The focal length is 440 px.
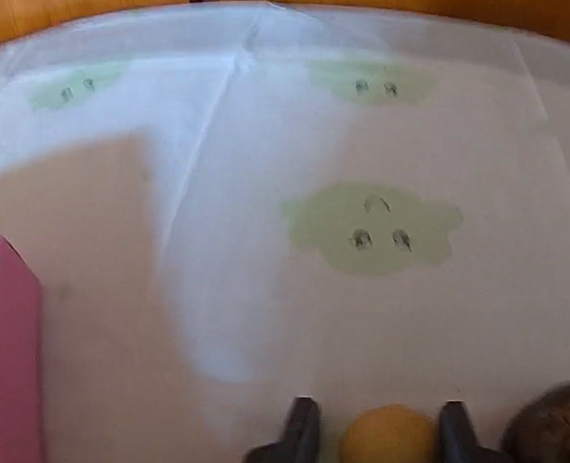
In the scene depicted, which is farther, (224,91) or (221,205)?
(224,91)

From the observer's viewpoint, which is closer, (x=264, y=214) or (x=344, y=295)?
(x=344, y=295)

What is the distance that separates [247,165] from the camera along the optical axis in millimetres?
182

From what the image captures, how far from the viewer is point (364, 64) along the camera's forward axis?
0.225 m

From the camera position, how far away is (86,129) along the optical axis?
20.5cm

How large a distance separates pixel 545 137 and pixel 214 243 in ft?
0.550

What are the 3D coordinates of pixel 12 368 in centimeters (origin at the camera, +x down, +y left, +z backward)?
(3.6, 8.6, -11.1)

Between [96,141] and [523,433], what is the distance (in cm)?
21.0

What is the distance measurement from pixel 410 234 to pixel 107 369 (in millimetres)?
117

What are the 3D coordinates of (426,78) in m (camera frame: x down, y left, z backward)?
(-0.084, -0.071, -0.218)

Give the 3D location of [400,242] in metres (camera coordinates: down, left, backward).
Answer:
(0.004, -0.042, -0.156)

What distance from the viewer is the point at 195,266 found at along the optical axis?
6.04 inches

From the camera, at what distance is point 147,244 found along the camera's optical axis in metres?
0.160

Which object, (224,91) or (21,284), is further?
(224,91)

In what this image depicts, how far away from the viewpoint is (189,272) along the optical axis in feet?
0.498

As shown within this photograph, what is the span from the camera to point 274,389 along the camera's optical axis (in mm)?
126

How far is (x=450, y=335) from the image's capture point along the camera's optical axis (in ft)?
0.437

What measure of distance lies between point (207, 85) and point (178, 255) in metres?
0.103

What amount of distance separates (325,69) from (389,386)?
16.6 cm

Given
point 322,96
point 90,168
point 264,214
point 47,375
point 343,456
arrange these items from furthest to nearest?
point 322,96 → point 90,168 → point 264,214 → point 47,375 → point 343,456

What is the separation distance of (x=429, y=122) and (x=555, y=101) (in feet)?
0.295

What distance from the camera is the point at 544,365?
124 mm

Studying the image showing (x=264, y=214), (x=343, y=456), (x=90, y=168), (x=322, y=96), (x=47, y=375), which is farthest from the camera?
(x=322, y=96)
